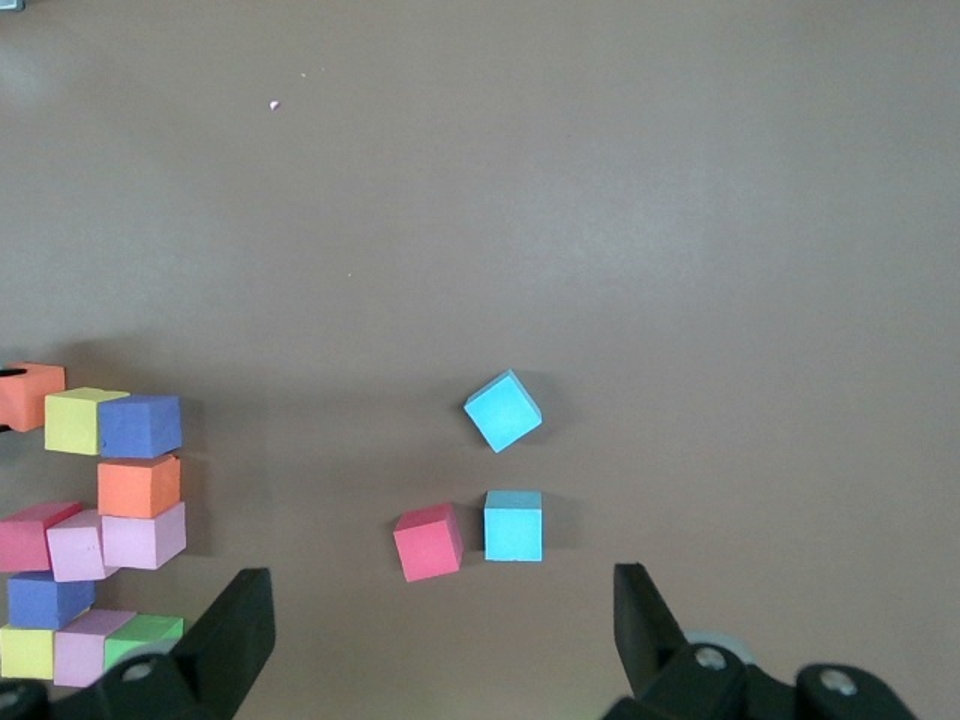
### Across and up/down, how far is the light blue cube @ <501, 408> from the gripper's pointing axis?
3.4 centimeters right, 3.9 centimeters down

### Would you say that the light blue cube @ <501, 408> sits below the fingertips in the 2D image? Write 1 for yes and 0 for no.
0

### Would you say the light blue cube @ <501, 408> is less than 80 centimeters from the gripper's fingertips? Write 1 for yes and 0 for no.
1

